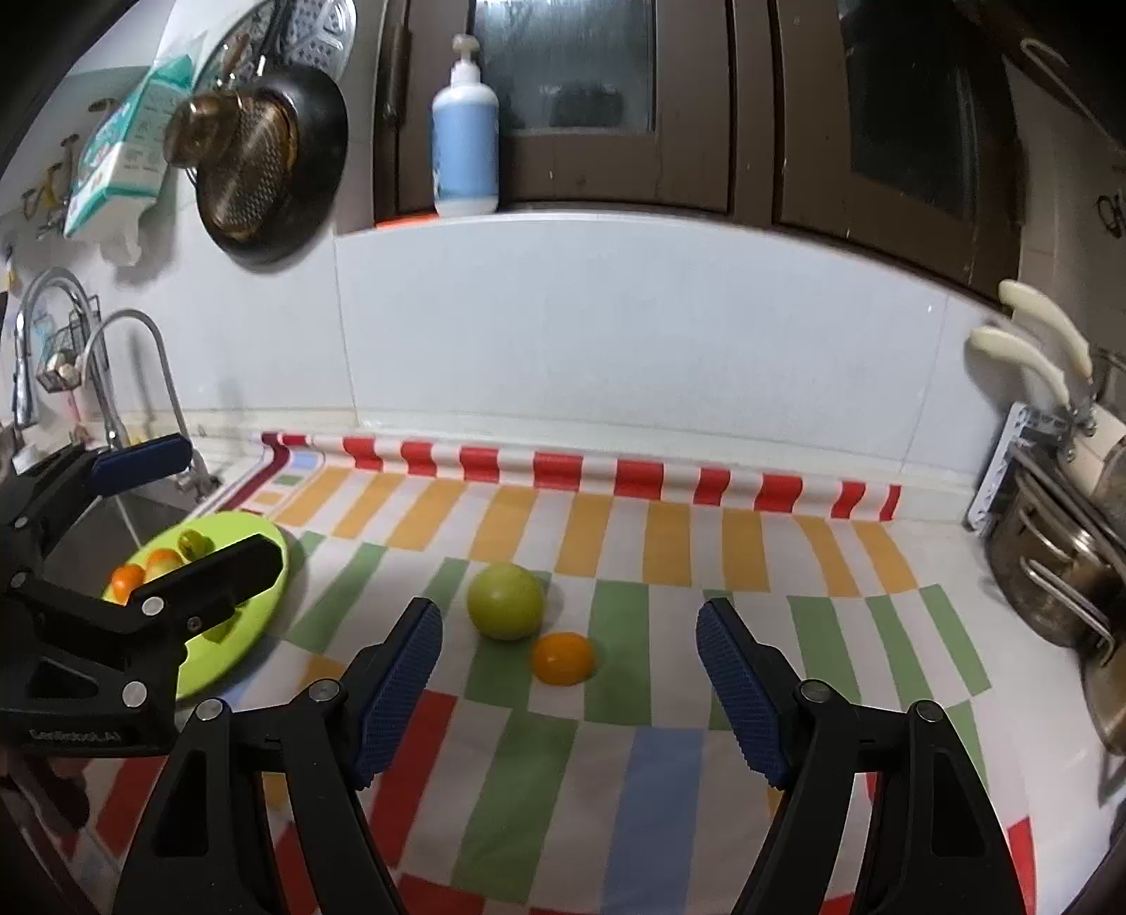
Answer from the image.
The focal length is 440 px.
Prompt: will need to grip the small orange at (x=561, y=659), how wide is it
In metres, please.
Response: 0.037 metres.

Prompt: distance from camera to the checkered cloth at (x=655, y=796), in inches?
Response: 6.9 inches.

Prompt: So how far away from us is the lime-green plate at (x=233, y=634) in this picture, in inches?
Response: 8.8 inches.

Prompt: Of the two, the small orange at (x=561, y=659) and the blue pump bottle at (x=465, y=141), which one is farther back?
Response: The blue pump bottle.

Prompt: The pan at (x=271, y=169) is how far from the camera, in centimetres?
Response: 24.5 centimetres.

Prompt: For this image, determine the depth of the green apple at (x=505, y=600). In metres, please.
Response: 0.247 metres.

